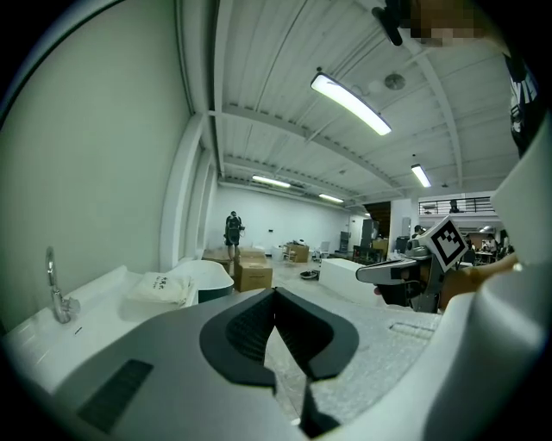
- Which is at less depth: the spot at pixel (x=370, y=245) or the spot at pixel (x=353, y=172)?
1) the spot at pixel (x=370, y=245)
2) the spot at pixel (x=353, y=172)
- 2
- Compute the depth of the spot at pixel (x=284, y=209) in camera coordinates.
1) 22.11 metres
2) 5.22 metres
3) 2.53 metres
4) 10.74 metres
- 2
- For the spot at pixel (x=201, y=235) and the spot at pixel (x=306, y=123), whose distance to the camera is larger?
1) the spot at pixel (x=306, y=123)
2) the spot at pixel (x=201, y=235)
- 2
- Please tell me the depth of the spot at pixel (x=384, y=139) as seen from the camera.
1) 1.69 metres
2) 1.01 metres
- 1
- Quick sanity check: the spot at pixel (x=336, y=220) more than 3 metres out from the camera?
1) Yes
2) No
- 1
